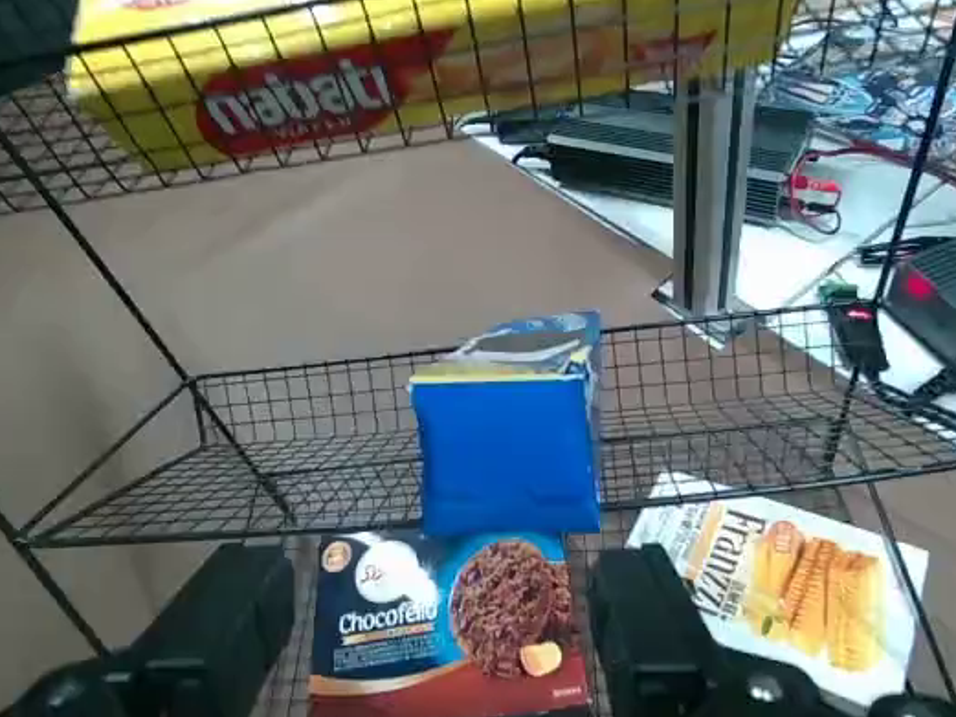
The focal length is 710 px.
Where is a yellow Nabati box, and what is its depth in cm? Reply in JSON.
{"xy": [309, 48], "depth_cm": 18.3}
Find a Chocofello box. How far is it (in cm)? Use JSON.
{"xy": [439, 631], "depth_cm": 40.5}
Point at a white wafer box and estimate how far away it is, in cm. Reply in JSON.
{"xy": [795, 585], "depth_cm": 39.7}
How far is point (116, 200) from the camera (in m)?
0.928
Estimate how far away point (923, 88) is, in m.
0.749
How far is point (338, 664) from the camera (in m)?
0.402
